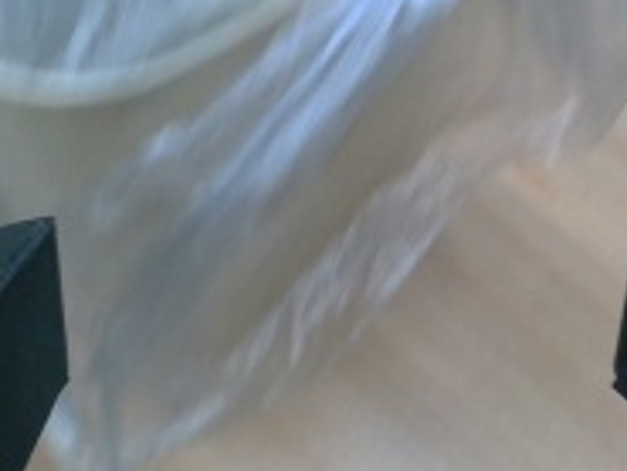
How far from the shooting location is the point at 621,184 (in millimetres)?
301

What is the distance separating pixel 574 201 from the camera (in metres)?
0.295

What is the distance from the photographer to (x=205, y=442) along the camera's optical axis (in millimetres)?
228

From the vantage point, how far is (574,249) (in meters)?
0.281

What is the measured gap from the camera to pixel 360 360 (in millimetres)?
248

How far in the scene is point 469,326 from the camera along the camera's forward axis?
25.9 centimetres

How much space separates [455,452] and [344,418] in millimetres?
36

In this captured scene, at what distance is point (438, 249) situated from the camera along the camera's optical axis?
0.276 meters

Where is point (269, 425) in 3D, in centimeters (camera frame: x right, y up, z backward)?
(-1.4, -5.9, -23.3)

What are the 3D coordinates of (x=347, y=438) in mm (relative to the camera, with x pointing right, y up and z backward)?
(10, -63, -233)

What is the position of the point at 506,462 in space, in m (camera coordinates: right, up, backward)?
(0.059, -0.070, -0.233)

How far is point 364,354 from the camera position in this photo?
0.819 feet

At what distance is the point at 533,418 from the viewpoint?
0.793 feet
